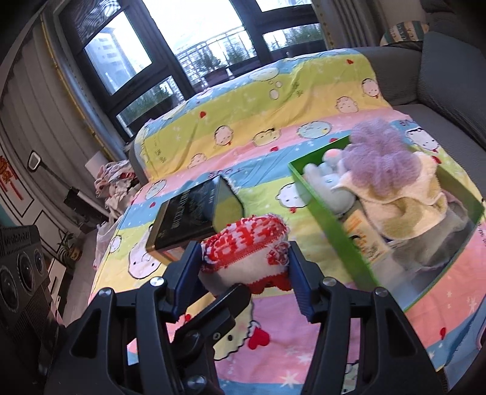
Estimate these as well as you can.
[request] Please tell me whether the yellow towel at pixel <404, 204> or the pale plush toy at pixel <331, 185> is farther from the camera.
[reply] That's the pale plush toy.
[request] The yellow towel at pixel <404, 204> is how far from the red-and-white knitted cloth at pixel <243, 240>, in centimetres?
[reply] About 19.5 centimeters apart.
[request] Judging by the image, how wide do you think the red-and-white knitted cloth at pixel <243, 240> is, in centimetres?
[reply] Maybe 5.1 centimeters.
